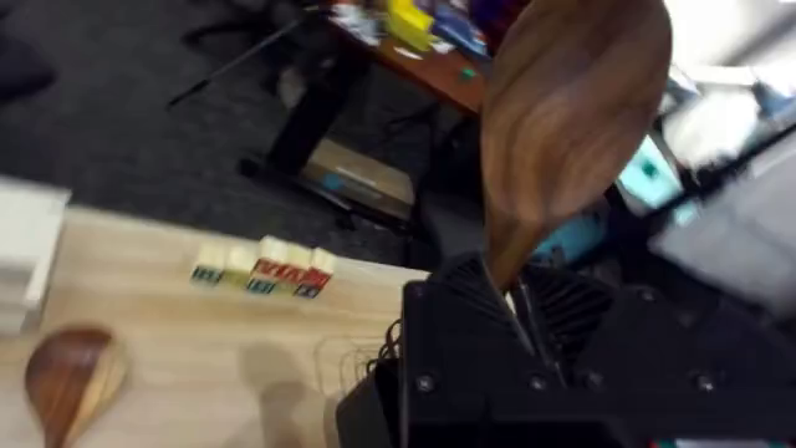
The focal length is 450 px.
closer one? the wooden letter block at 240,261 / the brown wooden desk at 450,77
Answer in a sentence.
Weighing the wooden letter block at 240,261 against the brown wooden desk at 450,77 for camera distance, the nearer is the wooden letter block.
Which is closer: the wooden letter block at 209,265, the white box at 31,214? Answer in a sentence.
Of the wooden letter block at 209,265 and the white box at 31,214, the shallower in depth is the white box.
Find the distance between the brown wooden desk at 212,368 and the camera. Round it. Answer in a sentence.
The distance between the lens and the brown wooden desk at 212,368 is 0.46 m.
